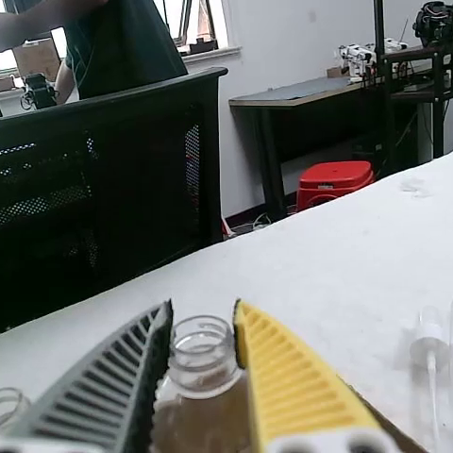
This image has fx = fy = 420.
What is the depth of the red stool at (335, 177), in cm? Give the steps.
Actual size ≈ 30.8 cm
Endpoints: (298, 191), (370, 166)
Apparent size = √((370 - 298)² + (191 - 166)²) = 76 px
Depth = focal length · actual size / apparent size = 420 · 30.8 / 76 = 170.2 cm
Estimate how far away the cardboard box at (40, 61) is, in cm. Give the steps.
Actual size ≈ 18.0 cm
Endpoints: (18, 67), (58, 57)
Apparent size = √((58 - 18)² + (67 - 57)²) = 41 px
Depth = focal length · actual size / apparent size = 420 · 18.0 / 41 = 184.4 cm
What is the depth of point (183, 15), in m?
2.262
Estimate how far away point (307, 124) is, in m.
2.341
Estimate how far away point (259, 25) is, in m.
2.302
